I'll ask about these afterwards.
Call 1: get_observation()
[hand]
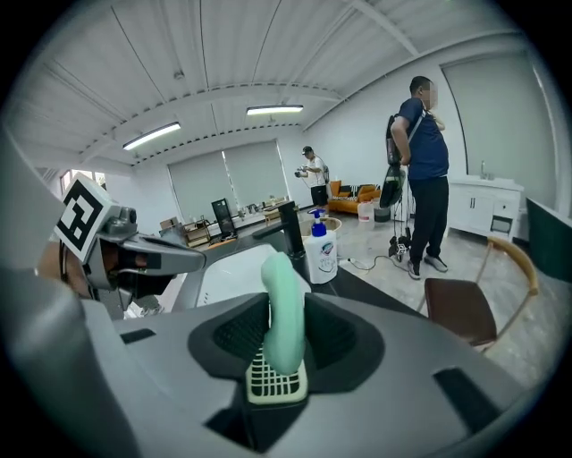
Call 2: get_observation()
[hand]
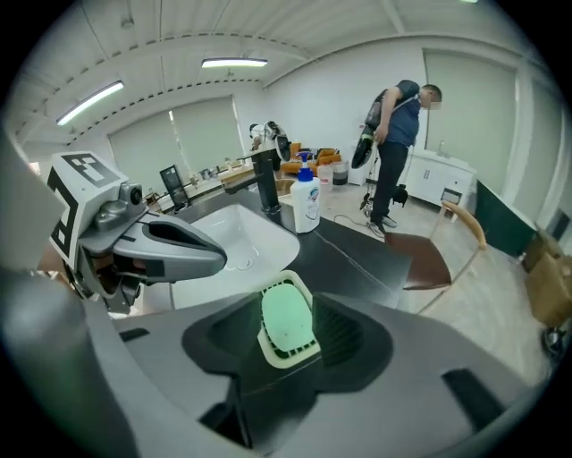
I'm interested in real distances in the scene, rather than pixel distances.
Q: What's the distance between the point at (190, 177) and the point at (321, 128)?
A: 316 cm
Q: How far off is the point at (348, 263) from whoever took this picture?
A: 22 cm
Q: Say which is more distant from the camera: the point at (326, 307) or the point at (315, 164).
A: the point at (315, 164)
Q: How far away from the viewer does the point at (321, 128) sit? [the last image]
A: 232 cm
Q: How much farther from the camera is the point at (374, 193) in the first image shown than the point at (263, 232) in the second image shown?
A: 175 cm
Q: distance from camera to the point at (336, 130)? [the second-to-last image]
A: 258 cm
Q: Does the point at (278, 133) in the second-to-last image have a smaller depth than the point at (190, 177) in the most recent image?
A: no
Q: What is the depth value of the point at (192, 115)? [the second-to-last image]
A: 174 cm
